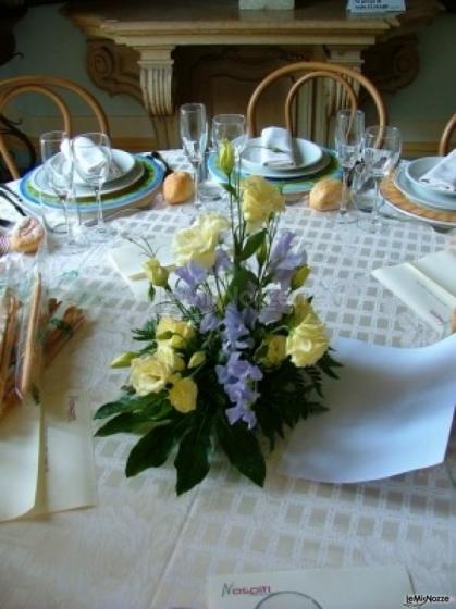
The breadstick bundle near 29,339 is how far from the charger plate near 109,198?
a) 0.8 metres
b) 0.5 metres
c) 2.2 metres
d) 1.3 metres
b) 0.5 metres
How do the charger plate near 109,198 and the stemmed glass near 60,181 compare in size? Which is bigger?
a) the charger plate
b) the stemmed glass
a) the charger plate
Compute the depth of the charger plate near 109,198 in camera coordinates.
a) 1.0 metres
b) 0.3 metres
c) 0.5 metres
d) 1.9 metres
d) 1.9 metres
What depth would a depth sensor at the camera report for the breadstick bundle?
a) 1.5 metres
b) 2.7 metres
a) 1.5 metres
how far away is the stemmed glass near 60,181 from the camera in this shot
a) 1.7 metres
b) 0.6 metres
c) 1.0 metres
a) 1.7 metres
